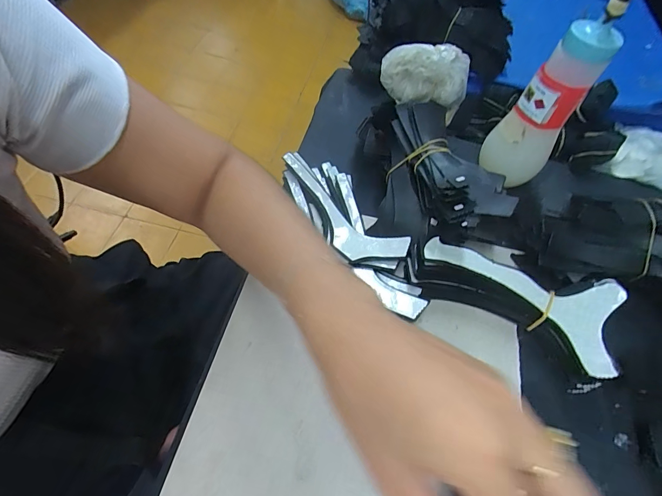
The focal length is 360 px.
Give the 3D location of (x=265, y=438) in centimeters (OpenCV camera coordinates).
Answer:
(-5.2, 15.2, 29.0)

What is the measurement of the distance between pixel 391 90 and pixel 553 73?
7.81 inches

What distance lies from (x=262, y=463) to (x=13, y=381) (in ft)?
0.572

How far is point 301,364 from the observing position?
32.1cm

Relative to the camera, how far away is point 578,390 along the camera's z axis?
325mm

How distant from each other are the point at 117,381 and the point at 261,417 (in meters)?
0.173

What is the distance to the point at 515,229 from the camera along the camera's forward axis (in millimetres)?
403

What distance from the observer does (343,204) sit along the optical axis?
1.340 ft

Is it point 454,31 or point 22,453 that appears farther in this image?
point 454,31

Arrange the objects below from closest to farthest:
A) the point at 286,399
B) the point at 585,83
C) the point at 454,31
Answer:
the point at 286,399
the point at 585,83
the point at 454,31

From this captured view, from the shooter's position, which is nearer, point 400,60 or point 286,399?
point 286,399

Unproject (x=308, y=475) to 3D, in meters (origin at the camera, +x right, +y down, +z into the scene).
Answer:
(-0.017, 0.174, 0.278)

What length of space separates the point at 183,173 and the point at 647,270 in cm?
42.7

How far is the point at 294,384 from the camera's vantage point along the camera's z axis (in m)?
0.313

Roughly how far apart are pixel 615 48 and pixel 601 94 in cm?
21.5

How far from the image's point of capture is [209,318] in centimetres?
46.5

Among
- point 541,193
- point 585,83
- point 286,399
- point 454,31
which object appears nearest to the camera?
point 286,399

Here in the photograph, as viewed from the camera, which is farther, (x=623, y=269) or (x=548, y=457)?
(x=623, y=269)

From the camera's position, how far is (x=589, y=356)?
30.3 cm

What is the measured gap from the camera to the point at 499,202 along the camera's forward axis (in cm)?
36.3

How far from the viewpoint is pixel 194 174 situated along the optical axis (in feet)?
0.885

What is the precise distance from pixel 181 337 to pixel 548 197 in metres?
0.469

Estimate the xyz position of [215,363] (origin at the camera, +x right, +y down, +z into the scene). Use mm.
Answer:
(-99, 99, 312)
